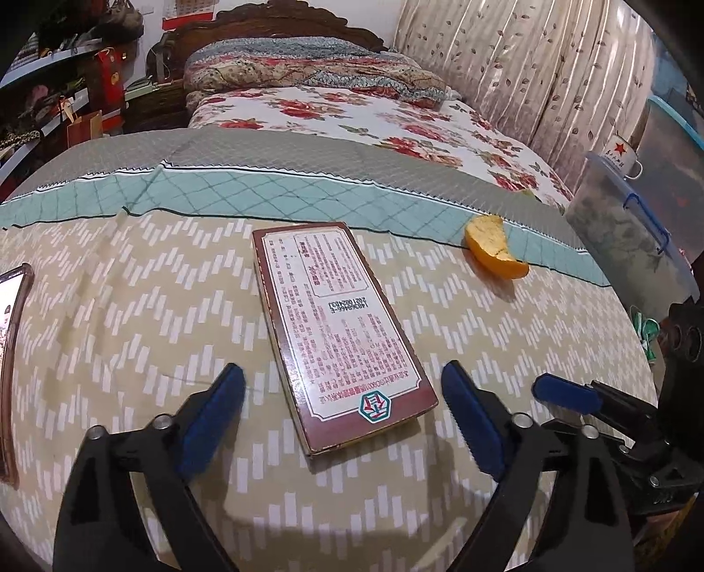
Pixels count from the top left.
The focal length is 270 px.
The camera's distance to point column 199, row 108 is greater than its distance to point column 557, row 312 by 43.6 centimetres.
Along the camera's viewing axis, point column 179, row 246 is 15.7 centimetres out.
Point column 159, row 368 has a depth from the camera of 10.7 centimetres.
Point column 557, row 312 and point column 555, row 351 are 6.0 centimetres apart.
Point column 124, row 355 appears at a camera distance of 10.4 centimetres.
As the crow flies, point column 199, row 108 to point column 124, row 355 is 94.3 centimetres.
